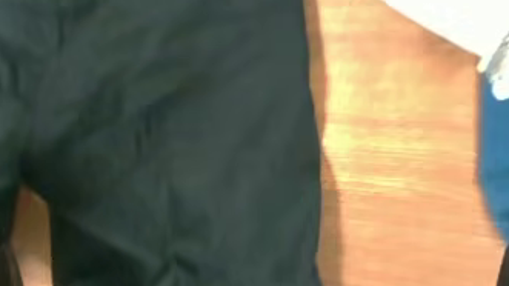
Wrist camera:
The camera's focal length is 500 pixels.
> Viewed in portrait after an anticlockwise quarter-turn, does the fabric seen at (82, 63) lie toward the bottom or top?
Bottom
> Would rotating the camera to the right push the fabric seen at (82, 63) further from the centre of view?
Yes
